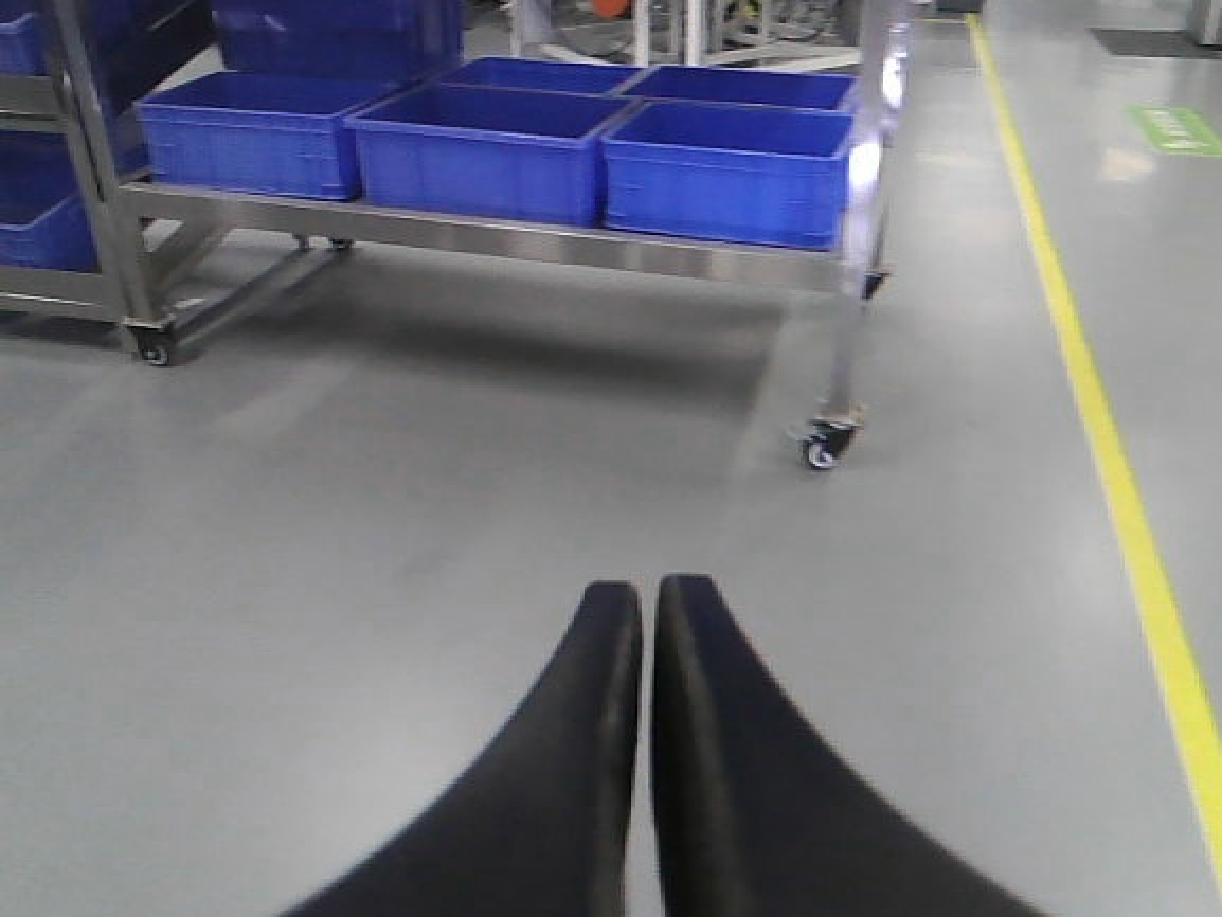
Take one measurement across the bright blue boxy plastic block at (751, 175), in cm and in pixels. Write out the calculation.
True span ≈ 40.0 cm
Edges: (608, 165), (845, 182)
Apparent span = sqrt((845 - 608)^2 + (182 - 165)^2) = 238 px
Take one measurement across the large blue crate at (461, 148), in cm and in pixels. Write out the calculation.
True span ≈ 43.1 cm
Edges: (359, 139), (602, 162)
Apparent span = sqrt((602 - 359)^2 + (162 - 139)^2) = 244 px
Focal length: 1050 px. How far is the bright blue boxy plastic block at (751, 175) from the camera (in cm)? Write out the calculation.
Distance = focal length * true span / apparent span = 1050 * 40.0 / 238 = 176.5 cm
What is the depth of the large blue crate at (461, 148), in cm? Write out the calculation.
Distance = focal length * true span / apparent span = 1050 * 43.1 / 244 = 185.5 cm
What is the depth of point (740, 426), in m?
1.987
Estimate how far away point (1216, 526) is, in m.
1.734
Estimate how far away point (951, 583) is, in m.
1.589
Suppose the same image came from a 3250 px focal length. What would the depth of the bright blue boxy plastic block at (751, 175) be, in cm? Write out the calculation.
Distance = focal length * true span / apparent span = 3250 * 40.0 / 238 = 546.2 cm
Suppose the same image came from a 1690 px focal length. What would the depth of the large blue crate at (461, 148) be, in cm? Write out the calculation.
Distance = focal length * true span / apparent span = 1690 * 43.1 / 244 = 298.5 cm
